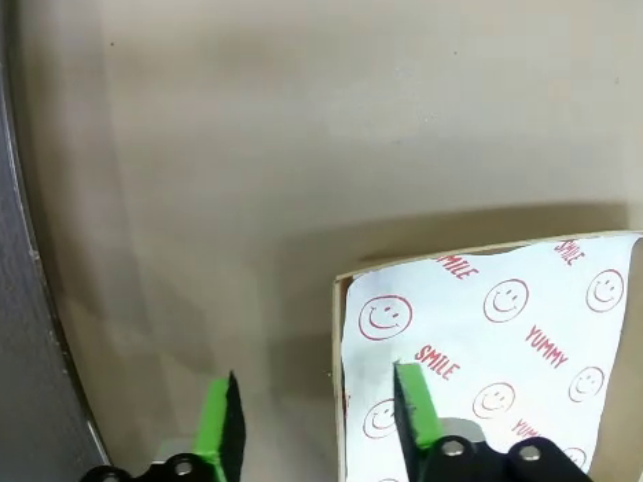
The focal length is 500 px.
1. Distance of pixel 80,293 from the lens?
A. 15cm B. 10cm C. 6cm D. 4cm
A
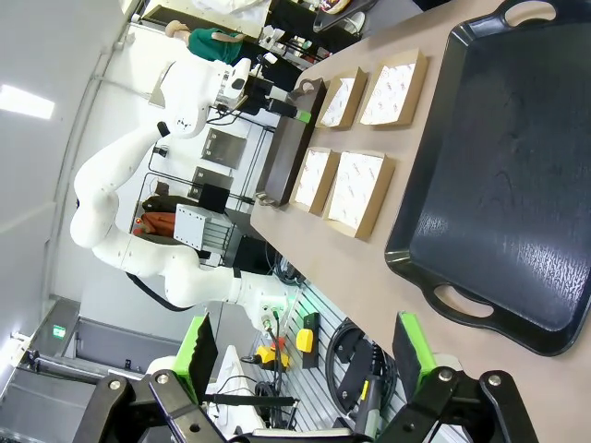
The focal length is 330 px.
2. Distance of pixel 104,20 from the lens?
A. 533cm B. 269cm
B
